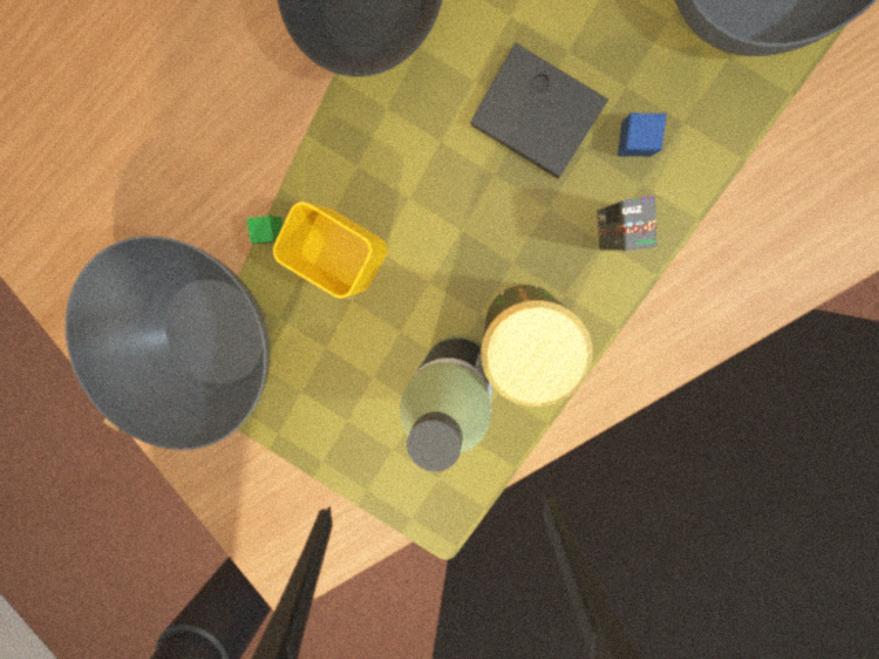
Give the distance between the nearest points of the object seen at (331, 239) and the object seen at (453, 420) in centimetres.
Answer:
8 cm.
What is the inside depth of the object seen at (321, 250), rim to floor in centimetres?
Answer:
5 cm.
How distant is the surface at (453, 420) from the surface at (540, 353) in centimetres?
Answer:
7 cm.
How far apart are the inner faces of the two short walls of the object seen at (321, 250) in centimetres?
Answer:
7 cm.
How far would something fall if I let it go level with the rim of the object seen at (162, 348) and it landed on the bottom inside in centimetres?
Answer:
6 cm.
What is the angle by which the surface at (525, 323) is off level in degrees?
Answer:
0 degrees.
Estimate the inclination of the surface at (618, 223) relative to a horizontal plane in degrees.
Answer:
89 degrees.
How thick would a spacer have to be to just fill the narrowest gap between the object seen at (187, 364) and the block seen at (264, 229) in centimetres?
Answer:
3 cm.
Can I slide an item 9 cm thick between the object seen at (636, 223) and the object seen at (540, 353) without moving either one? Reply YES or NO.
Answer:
NO.
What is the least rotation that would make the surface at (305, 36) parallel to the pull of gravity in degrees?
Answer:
33 degrees.
